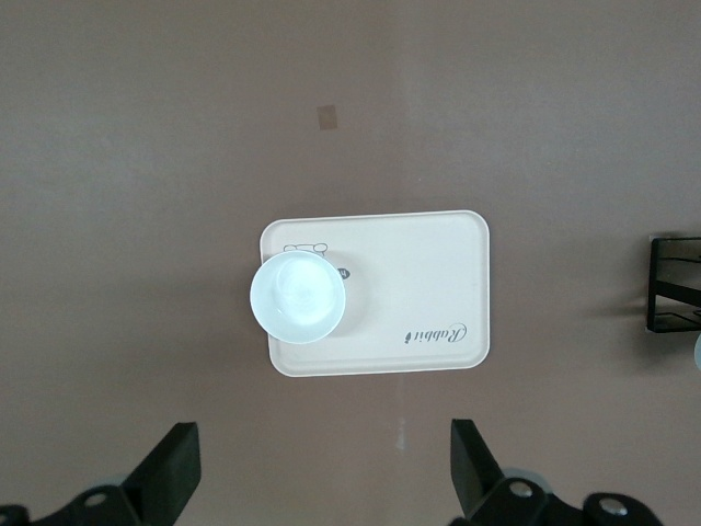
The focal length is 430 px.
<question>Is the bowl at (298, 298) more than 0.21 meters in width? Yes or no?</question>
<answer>No</answer>
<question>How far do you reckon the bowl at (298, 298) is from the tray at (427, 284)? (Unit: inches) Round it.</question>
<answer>7 inches or so.</answer>
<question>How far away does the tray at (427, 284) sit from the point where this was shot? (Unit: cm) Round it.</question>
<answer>The depth is 58 centimeters.</answer>
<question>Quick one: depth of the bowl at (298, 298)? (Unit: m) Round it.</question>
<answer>Its depth is about 0.57 meters.</answer>
